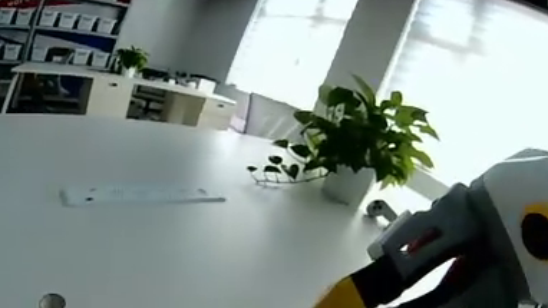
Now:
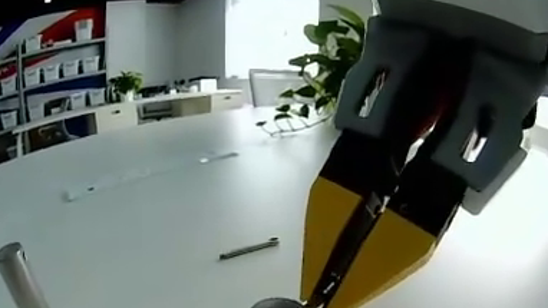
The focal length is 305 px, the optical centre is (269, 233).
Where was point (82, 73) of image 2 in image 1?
[95, 32]
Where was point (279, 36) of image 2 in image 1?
[289, 63]
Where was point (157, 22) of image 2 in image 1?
[182, 7]
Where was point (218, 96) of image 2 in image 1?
[212, 101]
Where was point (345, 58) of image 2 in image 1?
[346, 127]
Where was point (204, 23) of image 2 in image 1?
[225, 24]
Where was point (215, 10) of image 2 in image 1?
[241, 16]
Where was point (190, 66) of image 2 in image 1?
[196, 61]
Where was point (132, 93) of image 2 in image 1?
[134, 70]
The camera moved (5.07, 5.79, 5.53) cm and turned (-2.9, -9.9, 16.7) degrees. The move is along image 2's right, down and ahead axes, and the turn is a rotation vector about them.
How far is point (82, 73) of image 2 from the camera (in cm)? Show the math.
In image 1: (95, 32)
Lens distortion: too large to triangulate
Estimated depth: about 369.6 cm
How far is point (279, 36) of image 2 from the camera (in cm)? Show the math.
In image 1: (289, 63)
Lens distortion: too large to triangulate
Estimated depth: about 305.8 cm
